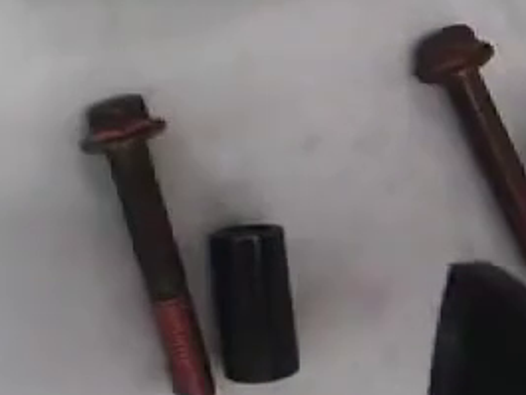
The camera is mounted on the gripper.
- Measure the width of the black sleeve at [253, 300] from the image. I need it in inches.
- roughly 0.7 inches
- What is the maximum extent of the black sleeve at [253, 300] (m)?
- That's around 0.035 metres.
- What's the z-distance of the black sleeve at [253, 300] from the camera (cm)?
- Close to 22.0 centimetres.
